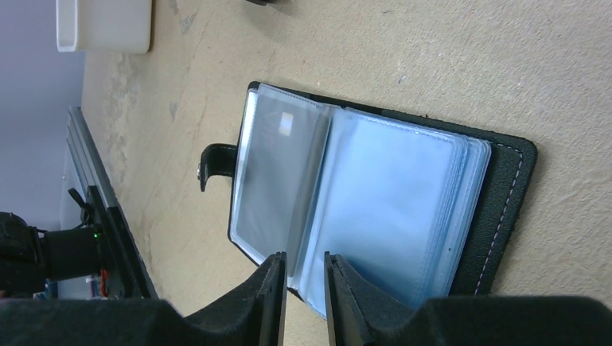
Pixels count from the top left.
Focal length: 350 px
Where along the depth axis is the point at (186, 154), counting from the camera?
28.3cm
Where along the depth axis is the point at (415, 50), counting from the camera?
13.3cm
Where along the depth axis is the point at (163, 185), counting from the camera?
32.2cm
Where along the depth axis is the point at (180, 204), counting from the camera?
29.7cm
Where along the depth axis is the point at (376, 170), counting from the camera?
13.4cm
